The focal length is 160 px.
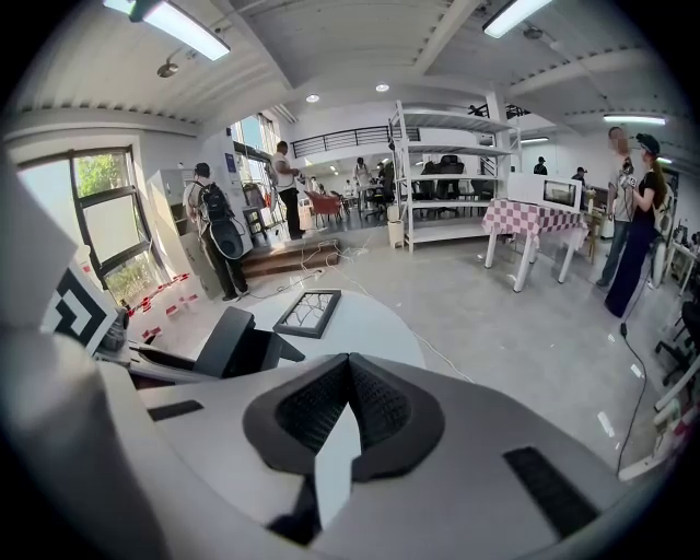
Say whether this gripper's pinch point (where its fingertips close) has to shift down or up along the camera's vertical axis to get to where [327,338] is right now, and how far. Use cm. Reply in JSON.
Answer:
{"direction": "down", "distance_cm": 6.6}

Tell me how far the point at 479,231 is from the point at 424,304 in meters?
1.862

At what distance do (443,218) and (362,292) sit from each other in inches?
97.20

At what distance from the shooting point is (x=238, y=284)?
185.8 cm

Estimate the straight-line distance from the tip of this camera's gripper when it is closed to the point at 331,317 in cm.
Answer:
25.5

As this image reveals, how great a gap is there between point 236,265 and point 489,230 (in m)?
2.893

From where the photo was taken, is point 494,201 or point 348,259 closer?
point 494,201

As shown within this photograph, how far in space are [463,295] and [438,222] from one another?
1785mm

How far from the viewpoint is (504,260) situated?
5.473 ft

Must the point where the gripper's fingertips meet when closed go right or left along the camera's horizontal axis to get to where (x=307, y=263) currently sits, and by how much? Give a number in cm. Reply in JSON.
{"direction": "left", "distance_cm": 60.4}

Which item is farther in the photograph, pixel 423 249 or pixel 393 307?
pixel 423 249

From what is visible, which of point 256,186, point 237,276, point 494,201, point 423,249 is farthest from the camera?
point 256,186

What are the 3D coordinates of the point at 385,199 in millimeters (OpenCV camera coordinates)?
(689, -1584, 3146)

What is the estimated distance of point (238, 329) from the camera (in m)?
0.168

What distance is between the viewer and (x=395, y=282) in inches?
65.79

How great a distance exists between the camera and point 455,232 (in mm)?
2220

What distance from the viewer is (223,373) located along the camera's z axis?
0.136m

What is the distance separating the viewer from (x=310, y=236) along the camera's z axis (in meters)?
2.887

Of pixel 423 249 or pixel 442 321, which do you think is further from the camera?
pixel 423 249

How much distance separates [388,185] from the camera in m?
3.036

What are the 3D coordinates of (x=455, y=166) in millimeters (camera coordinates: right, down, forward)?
(1722, -1838, 2179)

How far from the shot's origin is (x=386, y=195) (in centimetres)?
309.5

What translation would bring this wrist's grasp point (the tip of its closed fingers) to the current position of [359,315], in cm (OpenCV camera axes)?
(2.4, 2.9, 24.3)

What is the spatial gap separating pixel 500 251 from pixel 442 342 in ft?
6.435

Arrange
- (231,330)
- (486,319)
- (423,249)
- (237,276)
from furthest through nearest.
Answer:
(423,249)
(237,276)
(486,319)
(231,330)

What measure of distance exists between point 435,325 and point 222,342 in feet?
4.161

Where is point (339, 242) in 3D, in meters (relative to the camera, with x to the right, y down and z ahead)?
(-0.198, -0.583, 2.689)
